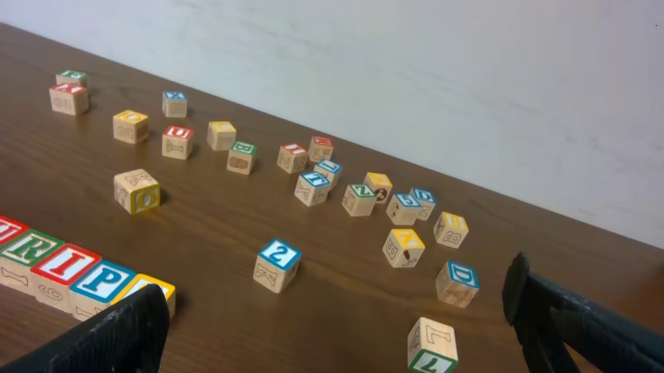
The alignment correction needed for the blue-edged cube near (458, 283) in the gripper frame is 12.5 cm right and 15.3 cm down.
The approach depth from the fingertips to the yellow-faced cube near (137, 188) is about 21.4 cm.
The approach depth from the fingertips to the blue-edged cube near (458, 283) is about 18.8 cm.
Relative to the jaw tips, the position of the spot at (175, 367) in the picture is lower.
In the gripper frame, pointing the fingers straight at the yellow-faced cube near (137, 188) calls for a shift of 18.2 cm left and 6.3 cm down.
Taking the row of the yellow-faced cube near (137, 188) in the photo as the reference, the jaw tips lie below it.
